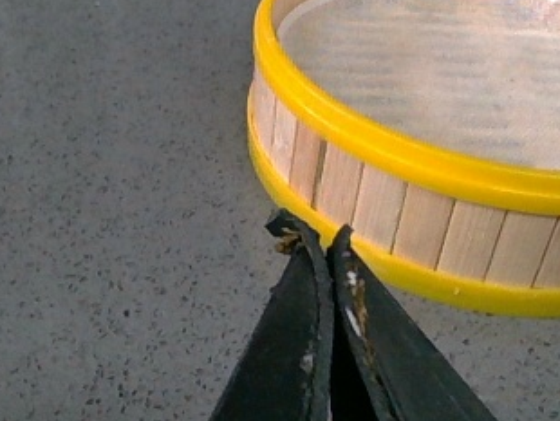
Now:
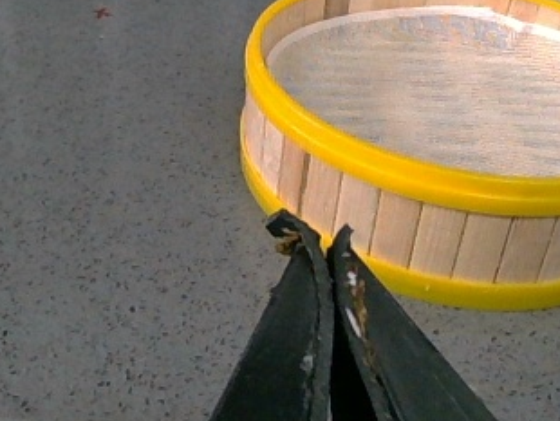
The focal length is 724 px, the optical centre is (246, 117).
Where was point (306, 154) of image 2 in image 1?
[321, 139]
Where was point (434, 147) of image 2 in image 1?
[463, 131]
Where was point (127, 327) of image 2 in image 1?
[120, 335]
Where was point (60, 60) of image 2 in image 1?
[52, 29]
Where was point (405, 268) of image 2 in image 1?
[432, 270]
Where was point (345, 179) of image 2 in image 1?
[367, 169]
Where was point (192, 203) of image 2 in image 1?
[194, 190]
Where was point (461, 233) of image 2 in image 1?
[498, 234]
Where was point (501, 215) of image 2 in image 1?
[544, 215]
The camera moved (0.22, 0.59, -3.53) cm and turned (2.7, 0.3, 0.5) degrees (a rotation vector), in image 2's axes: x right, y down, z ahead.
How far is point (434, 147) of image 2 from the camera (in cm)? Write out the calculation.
In image 1: (463, 131)
Lens distortion: small
With the camera's turn undone = (463, 131) rotated by (-2.7, -0.3, -0.5) degrees = (460, 163)
Shift in x = 460 - 434 = 26 px
Pixels from centre = 460 - 246 = 214 px
Depth = (focal length × move right - pixels from centre × move ahead) / shift = (724 × 0.22 - 214 × (-3.53)) / 26 = (159.28 - (-755.42)) / 26 = 914.7 / 26 = 35.2 cm
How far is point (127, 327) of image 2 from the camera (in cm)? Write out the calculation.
In image 1: (120, 335)
Lens distortion: small
With the camera's turn undone = (120, 335) rotated by (-2.7, -0.3, -0.5) degrees = (116, 374)
Shift in y = 374 - 327 = 47 px
Pixels from centre = 374 - 117 = 257 px
Depth = (focal length × move down - pixels from centre × move ahead) / shift = (724 × 0.59 - 257 × (-3.53)) / 47 = (427.16 - (-907.21)) / 47 = 1334.37 / 47 = 28.4 cm
